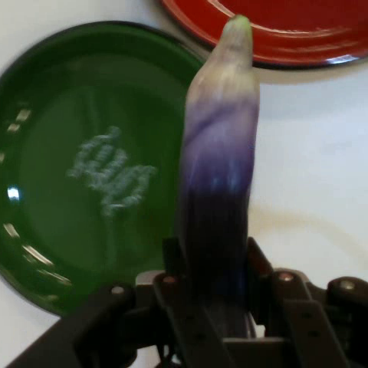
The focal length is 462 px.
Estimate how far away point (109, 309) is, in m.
0.124
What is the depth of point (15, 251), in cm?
37.9
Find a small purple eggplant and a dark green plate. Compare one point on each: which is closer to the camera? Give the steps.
Small purple eggplant: pixel (218, 177), depth ≈ 15.5 cm
Dark green plate: pixel (45, 177), depth ≈ 38.5 cm
Comparison: 15.5 < 38.5
Closer to the camera: small purple eggplant
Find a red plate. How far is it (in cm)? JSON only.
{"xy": [286, 43], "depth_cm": 32.9}
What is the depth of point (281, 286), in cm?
13.2
